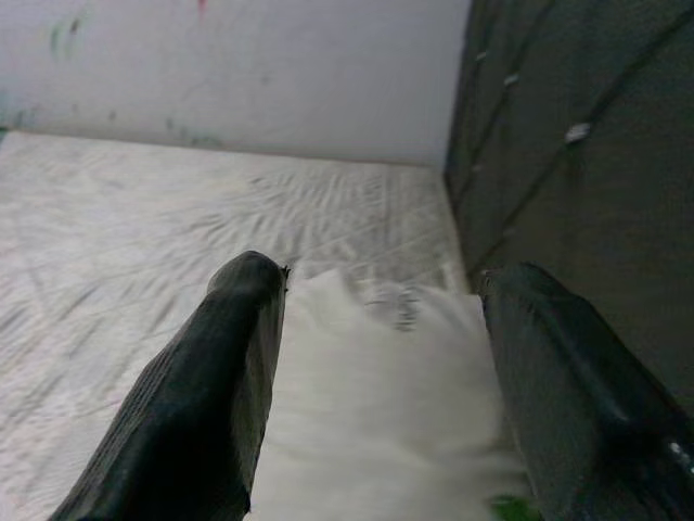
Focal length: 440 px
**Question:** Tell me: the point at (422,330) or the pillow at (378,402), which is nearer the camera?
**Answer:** The pillow at (378,402) is nearer.

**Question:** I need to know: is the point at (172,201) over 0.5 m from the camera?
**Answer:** Yes

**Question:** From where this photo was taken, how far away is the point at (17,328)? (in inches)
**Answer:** Somewhere near 25.5 in.

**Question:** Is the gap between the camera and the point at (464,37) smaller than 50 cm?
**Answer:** No

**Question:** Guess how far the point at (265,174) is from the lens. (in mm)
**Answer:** Approximately 1160 mm.

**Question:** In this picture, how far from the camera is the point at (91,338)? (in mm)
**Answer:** The depth is 639 mm.

